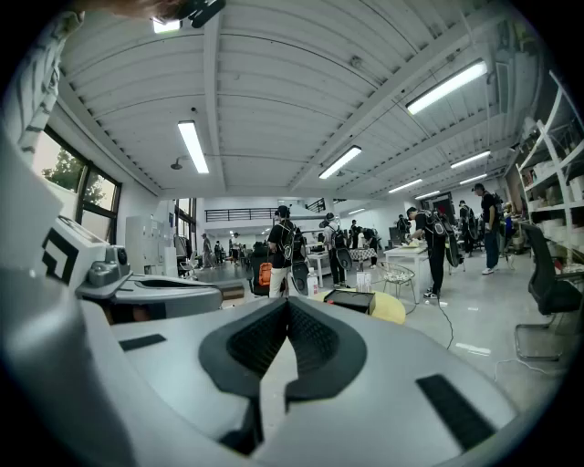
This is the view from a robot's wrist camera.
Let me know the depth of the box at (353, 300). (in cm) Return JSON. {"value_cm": 62.0}
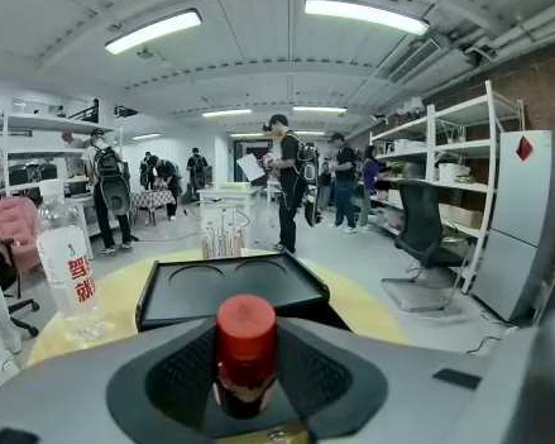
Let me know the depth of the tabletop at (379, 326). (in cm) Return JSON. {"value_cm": 28.0}
